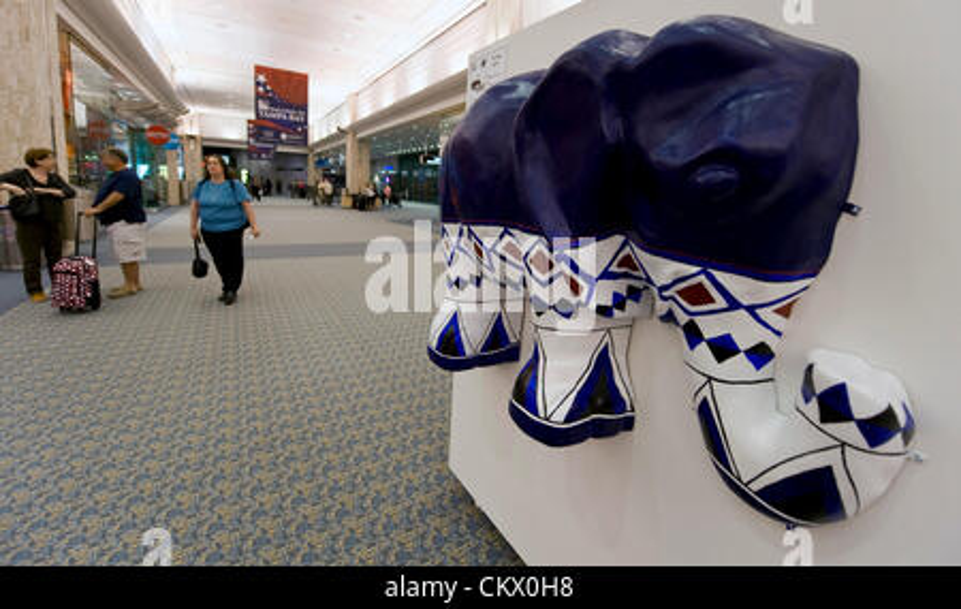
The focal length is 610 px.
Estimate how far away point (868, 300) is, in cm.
128.5
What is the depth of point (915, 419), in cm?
121.2
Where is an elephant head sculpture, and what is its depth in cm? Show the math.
Pixel: (697, 253)
Endpoints: (616, 35), (799, 522)
Span in the image = sqrt((799 - 616)^2 + (522 - 35)^2) = 520 px
Actual span: about 111.5 cm
Depth = focal length * actual span / span in the image = 610 * 111.5 / 520 = 130.8 cm
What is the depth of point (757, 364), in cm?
133.4
